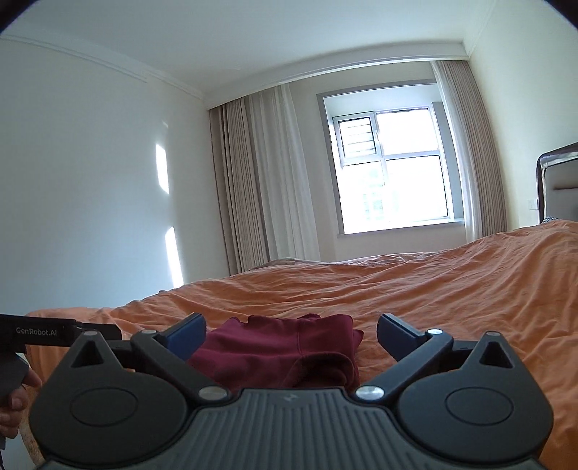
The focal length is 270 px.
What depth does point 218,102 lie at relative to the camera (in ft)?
9.466

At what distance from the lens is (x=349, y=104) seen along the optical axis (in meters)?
2.992

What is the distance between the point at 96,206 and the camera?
1542 millimetres

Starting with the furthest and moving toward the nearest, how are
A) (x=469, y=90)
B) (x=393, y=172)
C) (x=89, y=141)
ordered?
(x=393, y=172) → (x=469, y=90) → (x=89, y=141)

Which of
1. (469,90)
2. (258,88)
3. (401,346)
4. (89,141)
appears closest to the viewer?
(401,346)

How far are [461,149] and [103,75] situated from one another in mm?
3435

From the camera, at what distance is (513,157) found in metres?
1.734

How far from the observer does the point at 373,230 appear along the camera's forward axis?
2.811 m

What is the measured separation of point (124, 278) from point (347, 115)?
10.806 ft

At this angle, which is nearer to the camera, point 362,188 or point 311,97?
point 311,97

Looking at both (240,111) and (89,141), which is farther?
(240,111)

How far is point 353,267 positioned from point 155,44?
252.3cm

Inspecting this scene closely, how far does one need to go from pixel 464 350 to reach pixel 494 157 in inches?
120.47

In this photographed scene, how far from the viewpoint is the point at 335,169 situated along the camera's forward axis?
112.26 inches

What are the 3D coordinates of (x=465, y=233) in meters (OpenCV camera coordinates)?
(1.910, -0.189, 2.483)

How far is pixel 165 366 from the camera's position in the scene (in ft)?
0.216

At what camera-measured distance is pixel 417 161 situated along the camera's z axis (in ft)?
10.171

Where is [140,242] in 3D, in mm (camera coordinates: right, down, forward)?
(-1238, -64, 1953)

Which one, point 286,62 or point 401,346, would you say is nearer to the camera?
point 401,346

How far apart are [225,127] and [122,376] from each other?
135.40 inches

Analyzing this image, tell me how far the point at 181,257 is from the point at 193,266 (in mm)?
201

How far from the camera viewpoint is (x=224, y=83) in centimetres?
272.5

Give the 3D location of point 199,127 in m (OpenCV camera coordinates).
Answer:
(-1.100, -1.468, 2.822)
